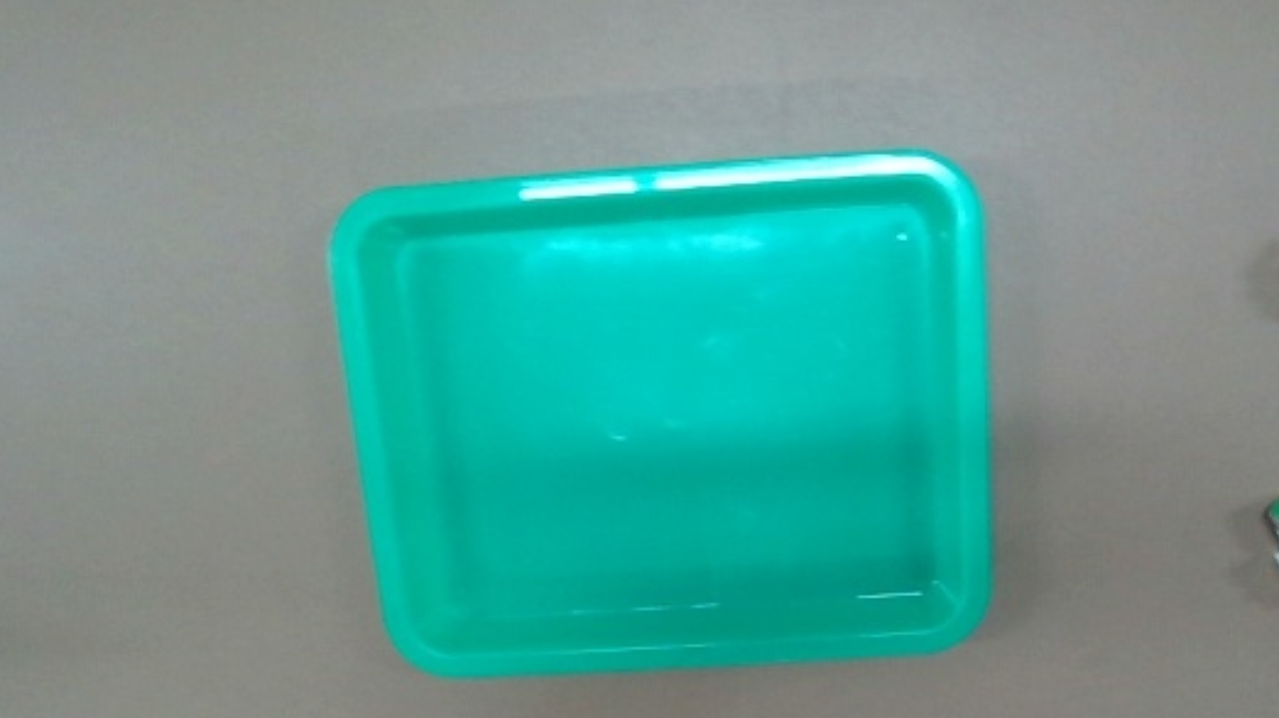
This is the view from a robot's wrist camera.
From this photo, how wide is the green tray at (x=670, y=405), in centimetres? 32.9 centimetres
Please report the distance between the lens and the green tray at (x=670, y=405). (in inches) 20.5 inches
